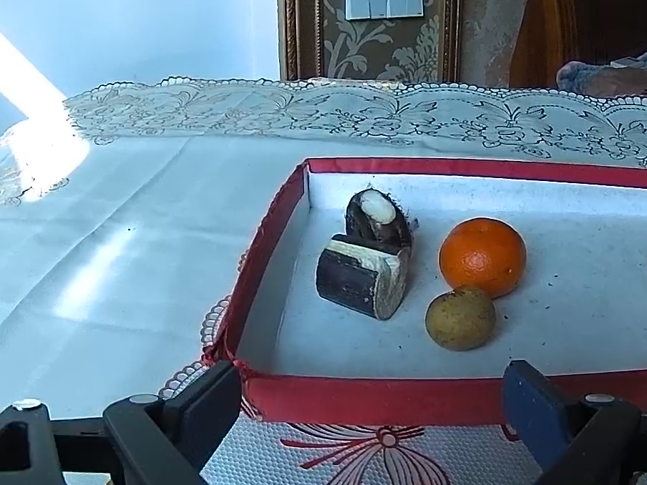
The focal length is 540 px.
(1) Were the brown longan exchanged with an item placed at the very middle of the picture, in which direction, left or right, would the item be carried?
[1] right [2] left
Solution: 1
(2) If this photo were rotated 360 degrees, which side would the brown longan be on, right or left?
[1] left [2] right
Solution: 2
